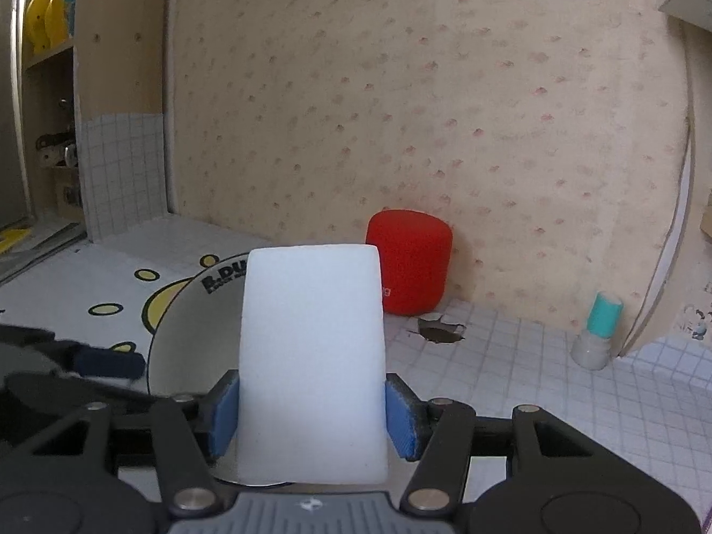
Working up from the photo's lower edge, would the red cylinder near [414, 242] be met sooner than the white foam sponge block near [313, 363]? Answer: no
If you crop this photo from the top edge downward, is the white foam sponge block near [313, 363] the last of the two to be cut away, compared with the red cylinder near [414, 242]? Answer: yes
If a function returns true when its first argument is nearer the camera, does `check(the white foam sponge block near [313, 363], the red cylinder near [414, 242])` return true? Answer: yes
